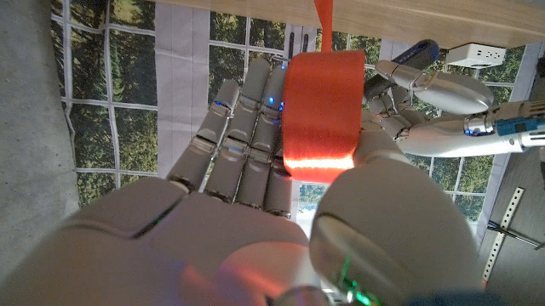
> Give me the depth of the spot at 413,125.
10.4 inches
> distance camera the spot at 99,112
22.4 inches
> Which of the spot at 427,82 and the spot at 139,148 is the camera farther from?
the spot at 139,148
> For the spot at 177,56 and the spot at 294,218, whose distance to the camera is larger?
the spot at 294,218
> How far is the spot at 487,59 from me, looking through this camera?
24.7 inches
